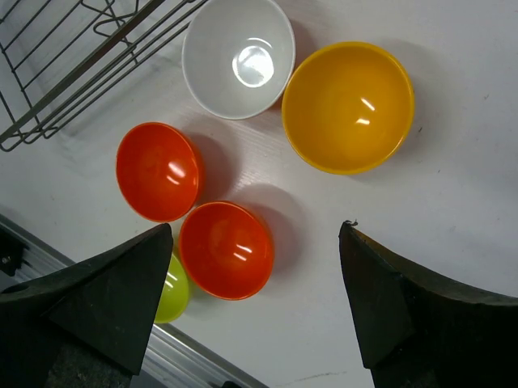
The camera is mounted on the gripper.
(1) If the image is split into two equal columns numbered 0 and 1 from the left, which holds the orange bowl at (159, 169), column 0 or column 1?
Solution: column 0
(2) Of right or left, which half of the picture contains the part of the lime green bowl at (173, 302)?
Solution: left
